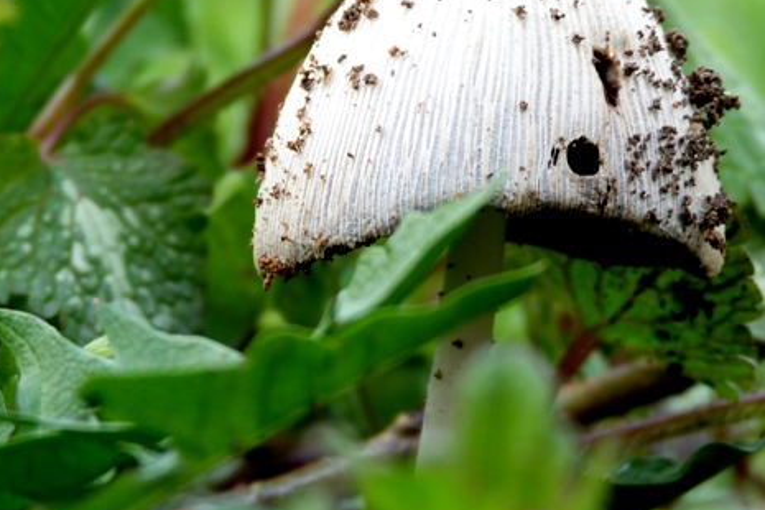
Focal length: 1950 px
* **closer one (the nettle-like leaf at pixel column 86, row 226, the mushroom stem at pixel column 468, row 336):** the mushroom stem
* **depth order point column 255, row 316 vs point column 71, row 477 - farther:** point column 255, row 316
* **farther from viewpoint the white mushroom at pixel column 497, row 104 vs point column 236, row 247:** point column 236, row 247
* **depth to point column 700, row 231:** 0.17 meters
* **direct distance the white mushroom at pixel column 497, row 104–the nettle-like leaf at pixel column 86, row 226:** 0.06 meters
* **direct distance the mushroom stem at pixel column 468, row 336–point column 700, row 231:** 0.02 meters
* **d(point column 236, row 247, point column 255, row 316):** 0.01 meters
